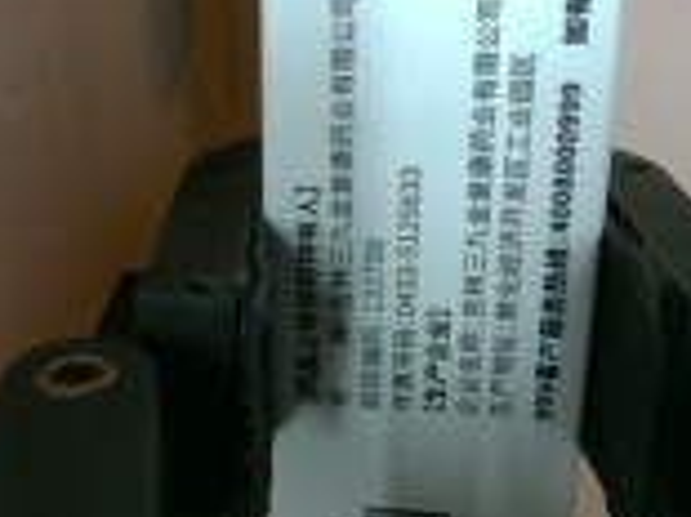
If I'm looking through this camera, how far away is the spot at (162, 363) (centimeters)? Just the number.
7.5
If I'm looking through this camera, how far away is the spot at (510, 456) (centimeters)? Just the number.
9.0
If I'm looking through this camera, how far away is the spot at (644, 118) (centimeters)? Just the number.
17.0
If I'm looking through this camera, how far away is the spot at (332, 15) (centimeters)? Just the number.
7.4
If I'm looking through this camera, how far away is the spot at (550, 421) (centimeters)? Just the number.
8.8
